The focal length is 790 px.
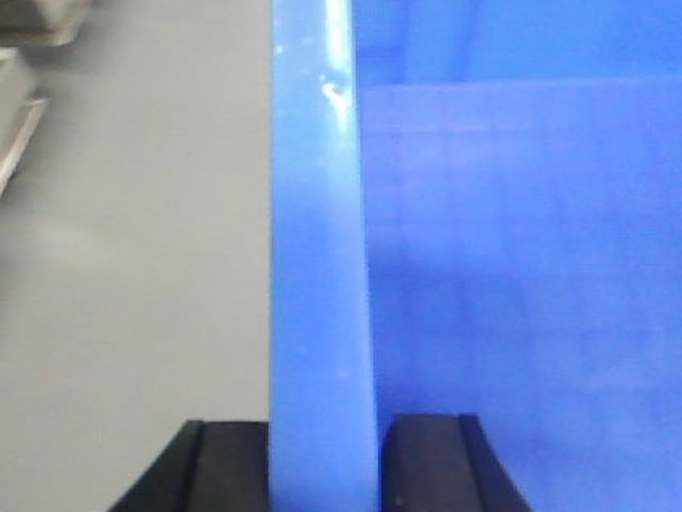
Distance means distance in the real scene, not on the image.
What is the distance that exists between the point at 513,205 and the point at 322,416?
0.23m

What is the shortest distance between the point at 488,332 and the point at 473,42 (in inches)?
4.74

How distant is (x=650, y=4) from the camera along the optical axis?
12.17 inches

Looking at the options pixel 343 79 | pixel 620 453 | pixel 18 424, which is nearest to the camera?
pixel 343 79

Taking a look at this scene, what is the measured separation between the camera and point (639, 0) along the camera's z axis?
12.05 inches

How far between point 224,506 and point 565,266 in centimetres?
23.1

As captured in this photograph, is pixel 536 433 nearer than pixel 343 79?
No

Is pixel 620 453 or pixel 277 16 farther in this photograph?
pixel 620 453

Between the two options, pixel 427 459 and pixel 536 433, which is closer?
pixel 427 459

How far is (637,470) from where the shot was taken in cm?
26.7

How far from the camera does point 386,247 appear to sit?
32.3 centimetres

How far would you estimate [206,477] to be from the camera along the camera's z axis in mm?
96

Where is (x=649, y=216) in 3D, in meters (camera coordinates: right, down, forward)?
(0.118, -0.015, 0.310)

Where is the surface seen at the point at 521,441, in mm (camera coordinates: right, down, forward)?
(65, 67, 292)

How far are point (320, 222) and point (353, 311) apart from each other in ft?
0.04

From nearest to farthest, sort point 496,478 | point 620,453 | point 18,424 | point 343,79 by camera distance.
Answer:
1. point 496,478
2. point 343,79
3. point 620,453
4. point 18,424

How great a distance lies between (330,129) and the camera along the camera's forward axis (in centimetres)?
11.6

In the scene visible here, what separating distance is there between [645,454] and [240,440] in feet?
0.67

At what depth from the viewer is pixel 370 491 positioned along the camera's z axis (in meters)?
0.10

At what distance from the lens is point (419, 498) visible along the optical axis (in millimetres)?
93

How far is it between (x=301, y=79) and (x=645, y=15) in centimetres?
24.2

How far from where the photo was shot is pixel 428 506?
0.09 meters

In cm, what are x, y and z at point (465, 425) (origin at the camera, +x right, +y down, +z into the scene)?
(1.7, 2.3, 10.7)
